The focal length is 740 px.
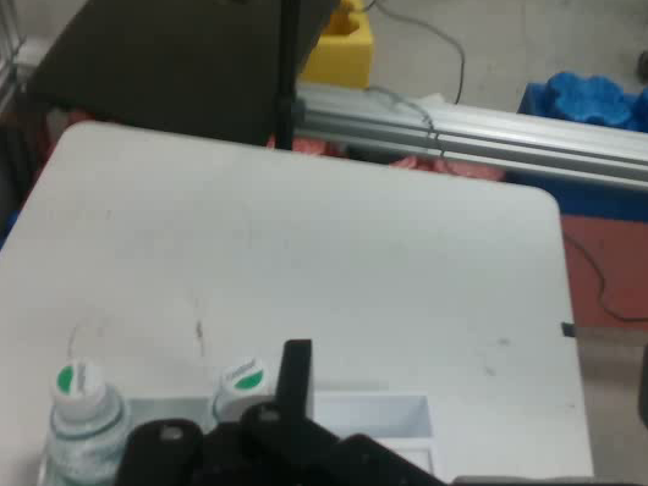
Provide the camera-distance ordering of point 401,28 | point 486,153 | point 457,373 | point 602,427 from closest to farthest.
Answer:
1. point 457,373
2. point 486,153
3. point 602,427
4. point 401,28

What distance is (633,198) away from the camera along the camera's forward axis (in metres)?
1.229

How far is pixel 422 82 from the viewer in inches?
89.72

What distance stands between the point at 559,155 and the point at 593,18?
1.873m

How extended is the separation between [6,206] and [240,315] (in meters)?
0.441

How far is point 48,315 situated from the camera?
0.693 metres

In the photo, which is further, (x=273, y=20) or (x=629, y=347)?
(x=629, y=347)

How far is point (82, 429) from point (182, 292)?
259 mm

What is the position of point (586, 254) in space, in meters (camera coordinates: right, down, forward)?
(0.485, 0.021, 1.357)

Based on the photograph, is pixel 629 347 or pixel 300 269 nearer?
pixel 300 269

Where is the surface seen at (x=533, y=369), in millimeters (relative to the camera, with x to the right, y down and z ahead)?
(197, 119, 695)

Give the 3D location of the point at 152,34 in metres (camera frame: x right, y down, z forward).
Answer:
(-0.223, -0.272, 0.971)

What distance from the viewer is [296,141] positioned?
982 mm

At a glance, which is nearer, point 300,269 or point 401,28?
point 300,269

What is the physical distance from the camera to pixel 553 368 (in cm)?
69.8

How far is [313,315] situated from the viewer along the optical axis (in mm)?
717

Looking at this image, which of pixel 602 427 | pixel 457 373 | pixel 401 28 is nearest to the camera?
pixel 457 373

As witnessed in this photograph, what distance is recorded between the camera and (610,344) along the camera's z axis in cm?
158.3

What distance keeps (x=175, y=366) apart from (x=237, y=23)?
0.525 metres

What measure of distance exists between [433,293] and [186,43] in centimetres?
47.9

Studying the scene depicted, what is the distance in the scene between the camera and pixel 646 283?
56.29 inches

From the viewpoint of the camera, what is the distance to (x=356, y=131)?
38.01 inches

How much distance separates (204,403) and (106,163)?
33.5 cm
